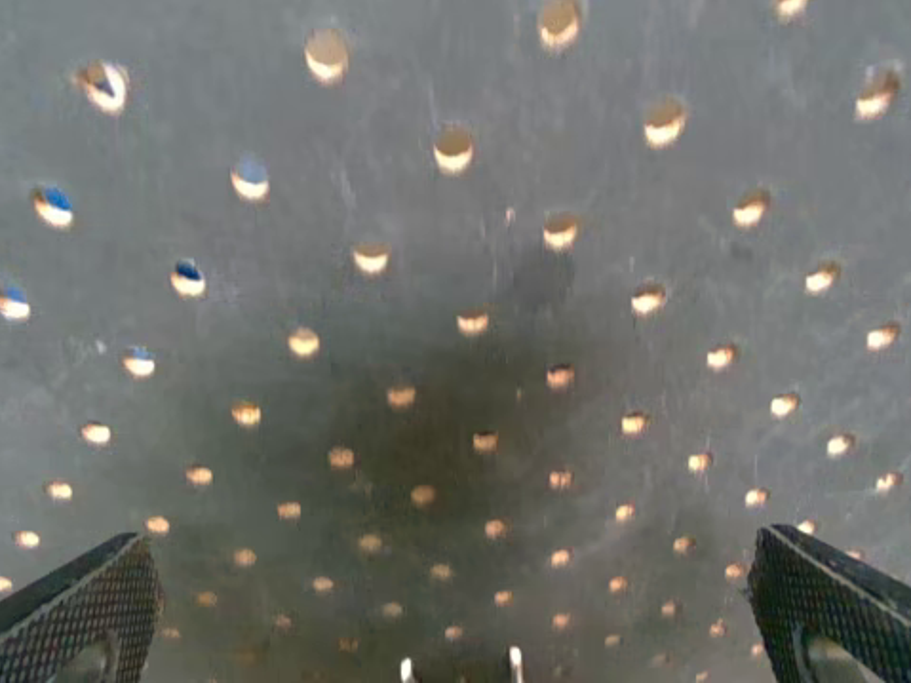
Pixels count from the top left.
> Tell me whether the hand should shift up or down, as the wrist camera sees it, to point at the perforated pegboard at (449,299).
(1) up
(2) down
(1)
> Measured only along the gripper's pointing direction, how far away from the fingertips is the perforated pegboard at (449,299)?
(1) 2.4in
(2) 1.2in
(3) 4.7in
(4) 0.6in
(4)
